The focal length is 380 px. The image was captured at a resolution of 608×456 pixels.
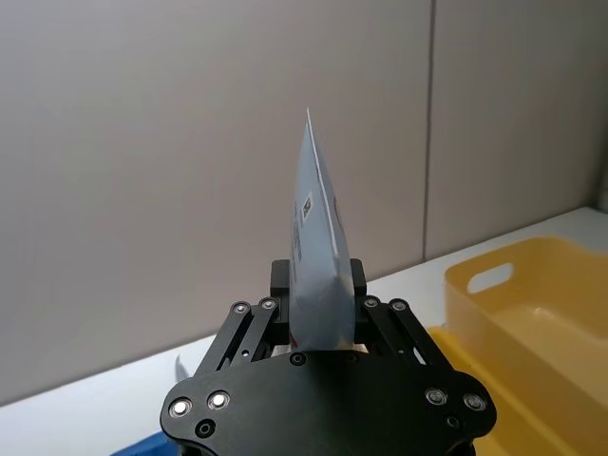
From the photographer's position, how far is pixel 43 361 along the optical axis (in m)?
0.484

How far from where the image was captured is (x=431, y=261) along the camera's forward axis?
72.9 cm

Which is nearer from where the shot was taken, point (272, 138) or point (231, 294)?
point (272, 138)

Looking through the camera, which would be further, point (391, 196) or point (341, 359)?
point (391, 196)

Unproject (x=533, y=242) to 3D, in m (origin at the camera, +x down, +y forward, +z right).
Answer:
(0.019, 0.519, 0.323)

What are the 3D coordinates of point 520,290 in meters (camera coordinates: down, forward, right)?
(0.091, 0.552, 0.323)

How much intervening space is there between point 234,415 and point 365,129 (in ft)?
1.651

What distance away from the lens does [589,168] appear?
0.823 meters

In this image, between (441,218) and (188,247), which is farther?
(441,218)

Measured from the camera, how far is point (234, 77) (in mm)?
446

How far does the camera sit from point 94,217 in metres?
0.442

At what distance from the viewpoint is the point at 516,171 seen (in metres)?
0.721

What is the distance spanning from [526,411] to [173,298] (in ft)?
1.457

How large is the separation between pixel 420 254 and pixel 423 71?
1.092 feet

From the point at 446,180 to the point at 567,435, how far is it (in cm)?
43.0

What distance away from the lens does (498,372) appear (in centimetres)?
40.2

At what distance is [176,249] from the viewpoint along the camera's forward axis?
504 mm
